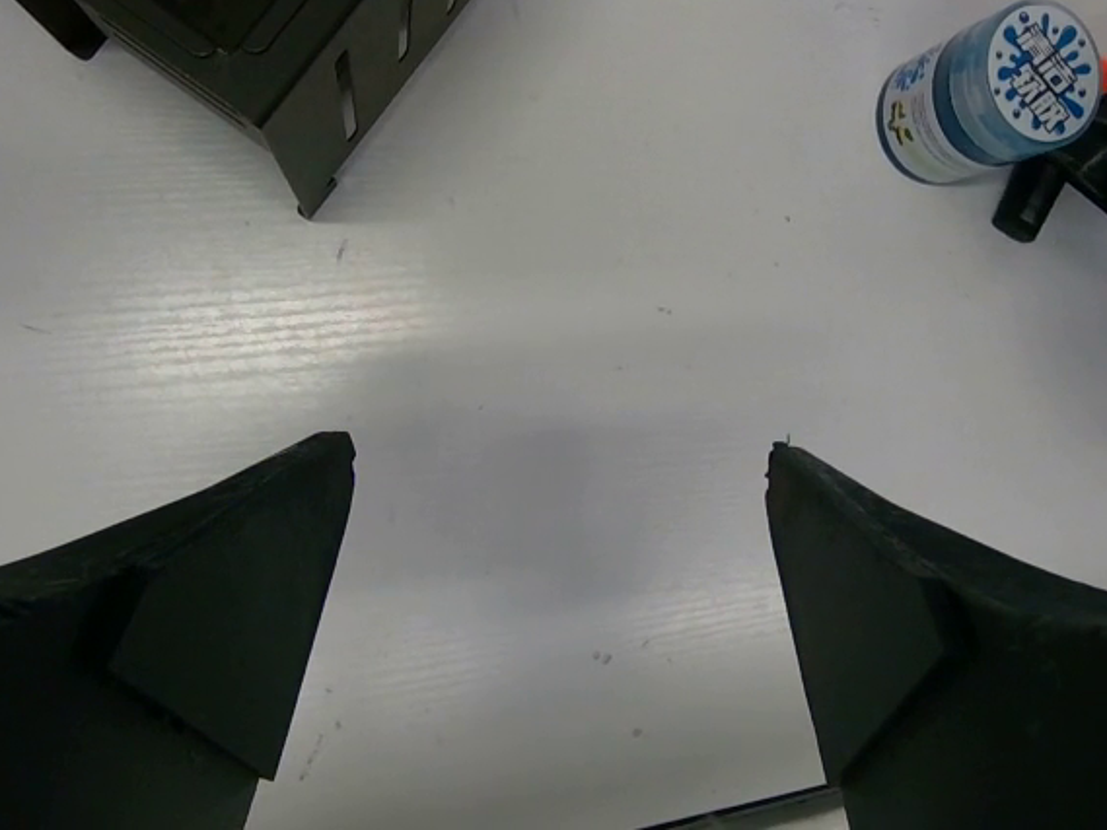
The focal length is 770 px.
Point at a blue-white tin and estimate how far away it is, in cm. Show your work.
Position in the image: (999, 96)
Endpoints: (965, 29), (1012, 161)
Span in the image = sqrt((1012 - 965)^2 + (161 - 29)^2) = 140 px
Real span ≈ 6.1 cm
Depth = focal length * real span / span in the image = 770 * 6.1 / 140 = 33.5 cm
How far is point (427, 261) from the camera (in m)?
0.324
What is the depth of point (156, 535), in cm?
9.2
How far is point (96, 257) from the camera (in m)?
0.291
